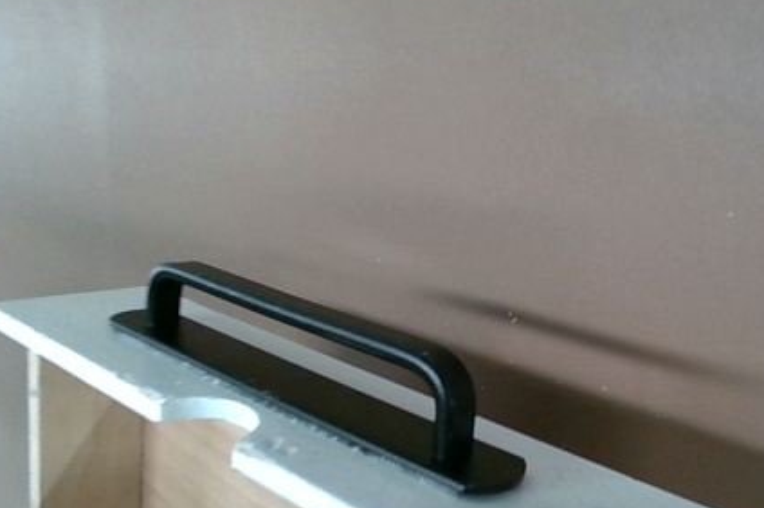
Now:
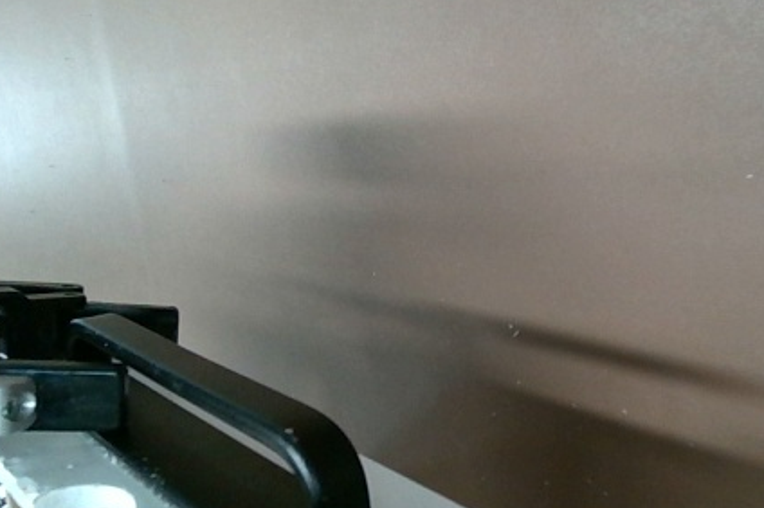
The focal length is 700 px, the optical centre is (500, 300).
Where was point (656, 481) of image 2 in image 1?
[623, 447]
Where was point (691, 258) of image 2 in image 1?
[676, 271]
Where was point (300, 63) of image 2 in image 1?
[331, 66]
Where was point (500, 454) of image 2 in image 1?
hidden
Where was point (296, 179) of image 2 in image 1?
[308, 167]
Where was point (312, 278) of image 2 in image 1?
[310, 258]
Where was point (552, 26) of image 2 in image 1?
[585, 77]
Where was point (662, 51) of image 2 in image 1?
[674, 112]
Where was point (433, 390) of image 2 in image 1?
hidden
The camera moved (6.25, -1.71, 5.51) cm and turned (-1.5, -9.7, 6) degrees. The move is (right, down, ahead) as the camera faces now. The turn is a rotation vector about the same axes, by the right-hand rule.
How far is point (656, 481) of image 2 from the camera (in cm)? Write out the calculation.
Same point in image 1: (623, 447)
Lens distortion: small
Corrected for the turn = (623, 447) rotated by (1.5, 9.7, -6) degrees = (764, 414)
Disparity in x = 764 - 656 = 108 px
Pixels from centre = 764 - 500 = 264 px
Depth = (focal length * move right - pixels from centre * move ahead) / disparity = (700 * 6.25 - 264 * 5.51) / 108 = (4375 - 1454.64) / 108 = 2920.36 / 108 = 27.0 cm
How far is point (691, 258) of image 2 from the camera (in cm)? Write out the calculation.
Same point in image 1: (676, 271)
Lens distortion: small
Corrected for the turn = (676, 271) rotated by (1.5, 9.7, -6) degrees = (804, 224)
Disparity in x = 804 - 691 = 113 px
Pixels from centre = 804 - 500 = 304 px
Depth = (focal length * move right - pixels from centre * move ahead) / disparity = (700 * 6.25 - 304 * 5.51) / 113 = (4375 - 1675.04) / 113 = 2699.96 / 113 = 23.9 cm
